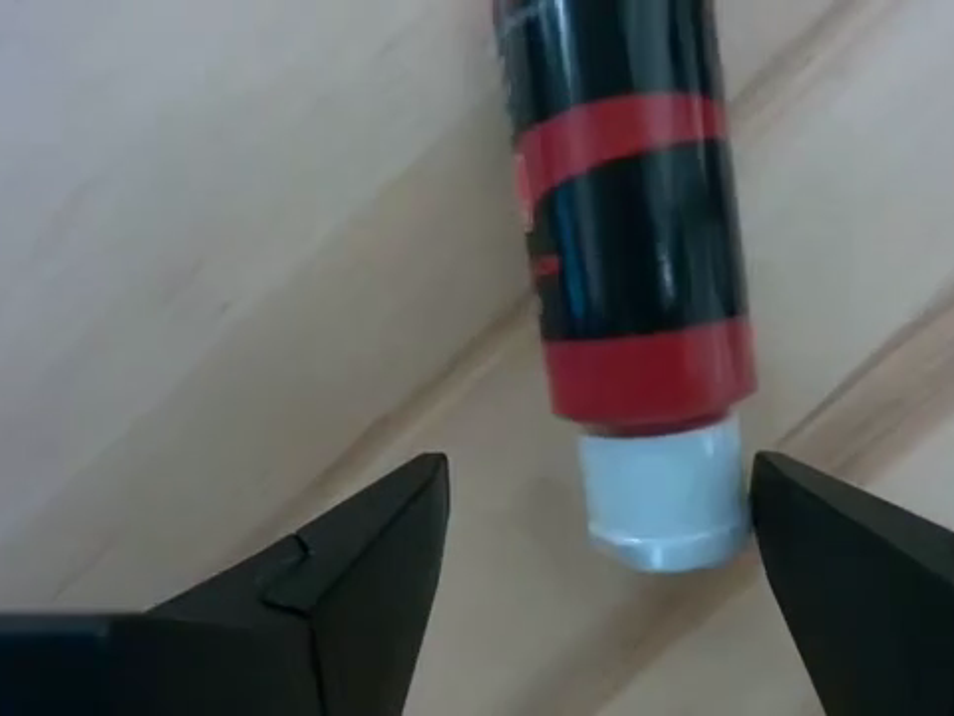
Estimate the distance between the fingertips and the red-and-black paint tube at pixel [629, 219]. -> 4.3 cm.
